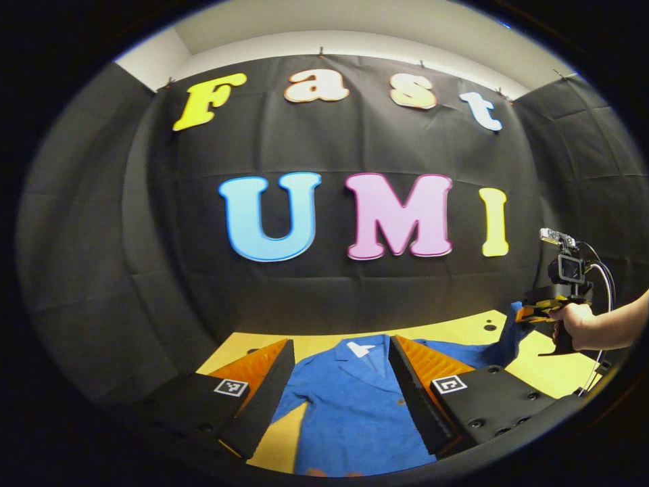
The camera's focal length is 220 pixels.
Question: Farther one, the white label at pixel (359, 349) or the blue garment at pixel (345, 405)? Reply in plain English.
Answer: The white label.

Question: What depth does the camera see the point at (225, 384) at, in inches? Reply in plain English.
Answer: Roughly 2.6 in from the viewpoint.

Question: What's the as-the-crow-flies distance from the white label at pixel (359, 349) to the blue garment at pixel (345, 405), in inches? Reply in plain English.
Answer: It's about 10.3 in.

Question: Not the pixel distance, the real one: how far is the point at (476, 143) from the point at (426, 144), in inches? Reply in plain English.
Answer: It comes to 10.8 in.

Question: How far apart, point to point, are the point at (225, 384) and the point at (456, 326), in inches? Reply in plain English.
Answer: Close to 33.6 in.

